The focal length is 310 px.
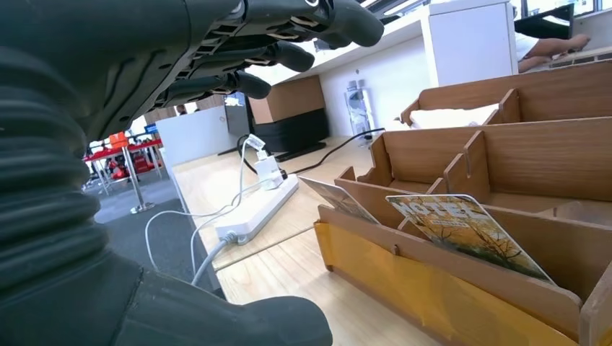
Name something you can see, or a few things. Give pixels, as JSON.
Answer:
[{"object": "power strip", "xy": [257, 212]}]

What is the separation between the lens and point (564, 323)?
117mm

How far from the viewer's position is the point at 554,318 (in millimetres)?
120

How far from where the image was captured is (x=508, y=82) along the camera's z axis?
24.1 cm
